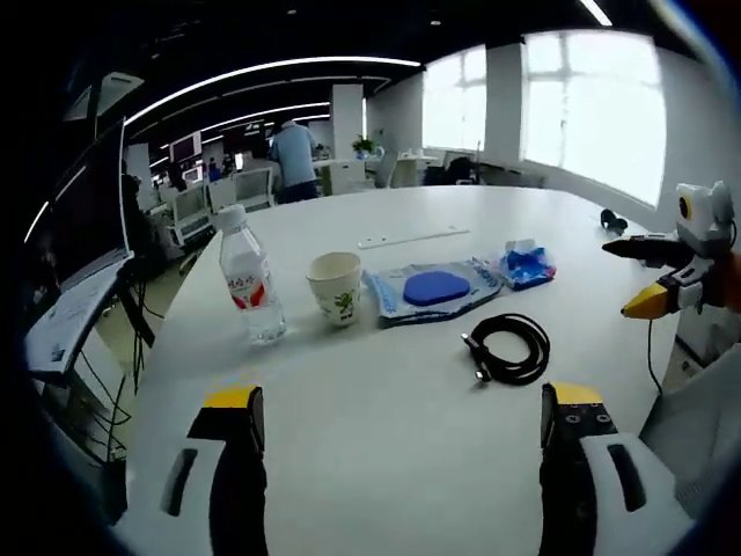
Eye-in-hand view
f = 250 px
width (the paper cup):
0.060 m
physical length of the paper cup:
0.098 m
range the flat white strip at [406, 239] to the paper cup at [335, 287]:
0.323 m
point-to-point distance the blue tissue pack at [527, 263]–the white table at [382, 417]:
0.391 m
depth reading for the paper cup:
0.280 m
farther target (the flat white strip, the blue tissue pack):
the flat white strip
